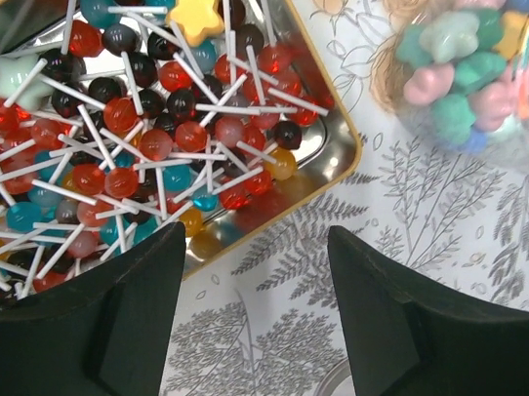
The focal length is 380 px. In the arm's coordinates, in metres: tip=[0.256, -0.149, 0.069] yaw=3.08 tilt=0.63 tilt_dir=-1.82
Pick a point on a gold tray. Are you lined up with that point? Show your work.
Gold tray: at (27, 13)
Where the gripper would land, going straight down: (250, 216)
Error right in the picture ≈ -0.081 m
Error up in the picture ≈ 0.082 m
Picture right, in the arm's axes = (cos(yaw), sin(yaw)) = (cos(3.08), sin(3.08)) = (-0.998, 0.062)
Picture up, in the arm's axes = (-sin(yaw), cos(yaw)) = (-0.062, -0.998)
Move = error right · picture right + error up · picture up = -0.081 · (-0.998, 0.062) + 0.082 · (-0.062, -0.998) = (0.076, -0.087) m
Goal = tip + move = (0.256, -0.149) + (0.076, -0.087) = (0.332, -0.236) m
Distance to move = √(0.076² + (-0.087)²) = 0.116 m
Lined up (within 0.02 m)? 0.116 ≥ 0.02, so no
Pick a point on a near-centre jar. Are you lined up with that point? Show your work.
Near-centre jar: at (489, 51)
Where the gripper would land, going straight down: (250, 216)
Error right in the picture ≈ 0.107 m
Error up in the picture ≈ 0.072 m
Picture right, in the arm's axes = (cos(yaw), sin(yaw)) = (cos(3.08), sin(3.08)) = (-0.998, 0.062)
Picture up, in the arm's axes = (-sin(yaw), cos(yaw)) = (-0.062, -0.998)
Move = error right · picture right + error up · picture up = 0.107 · (-0.998, 0.062) + 0.072 · (-0.062, -0.998) = (-0.111, -0.065) m
Goal = tip + move = (0.256, -0.149) + (-0.111, -0.065) = (0.145, -0.214) m
Distance to move = √((-0.111)² + (-0.065)²) = 0.129 m
Lined up (within 0.02 m)? 0.129 ≥ 0.02, so no
